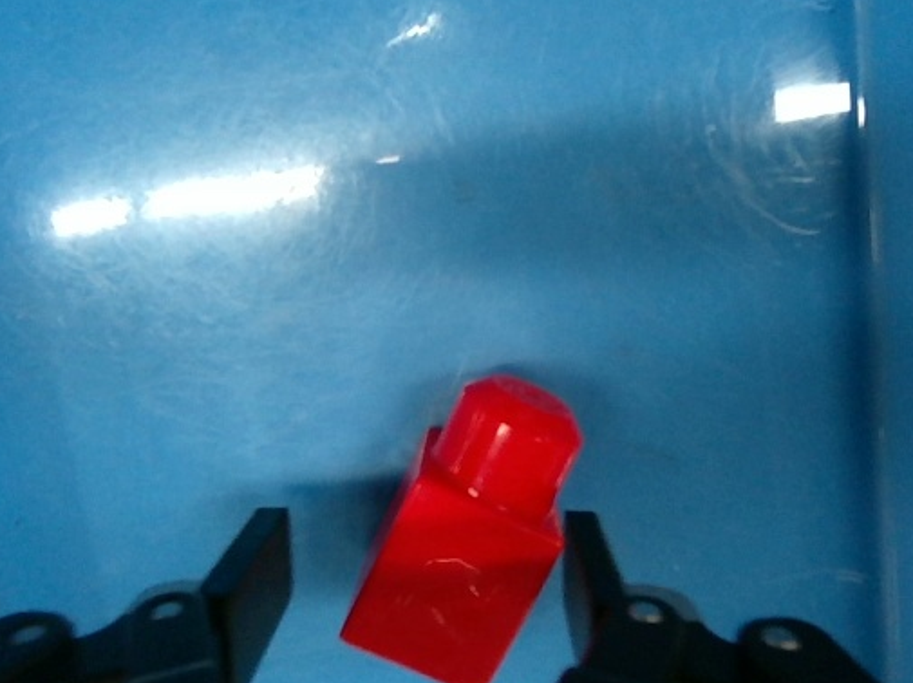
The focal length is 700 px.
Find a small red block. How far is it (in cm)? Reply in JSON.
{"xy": [463, 552], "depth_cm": 13.4}
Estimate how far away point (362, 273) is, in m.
0.15
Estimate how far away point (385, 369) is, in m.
0.16
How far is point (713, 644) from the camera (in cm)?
11.3
